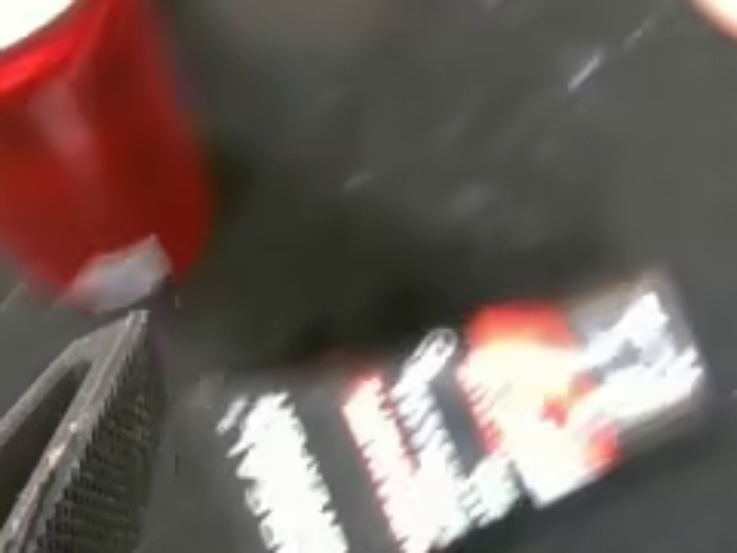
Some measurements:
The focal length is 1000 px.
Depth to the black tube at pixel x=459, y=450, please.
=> 247 millimeters
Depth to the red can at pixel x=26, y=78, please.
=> 152 millimeters
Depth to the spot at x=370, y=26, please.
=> 309 millimeters
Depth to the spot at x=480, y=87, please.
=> 306 millimeters
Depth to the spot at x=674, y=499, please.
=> 277 millimeters
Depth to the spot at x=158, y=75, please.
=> 196 millimeters
